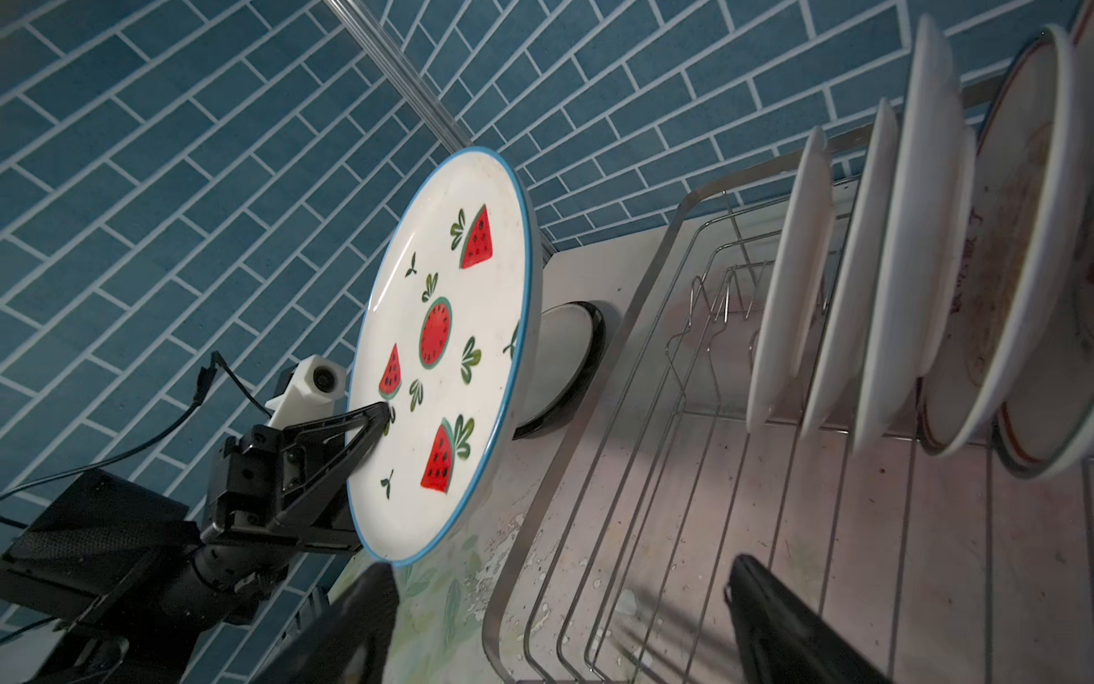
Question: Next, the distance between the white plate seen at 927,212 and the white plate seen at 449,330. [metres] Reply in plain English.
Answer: Somewhere around 0.208 m.

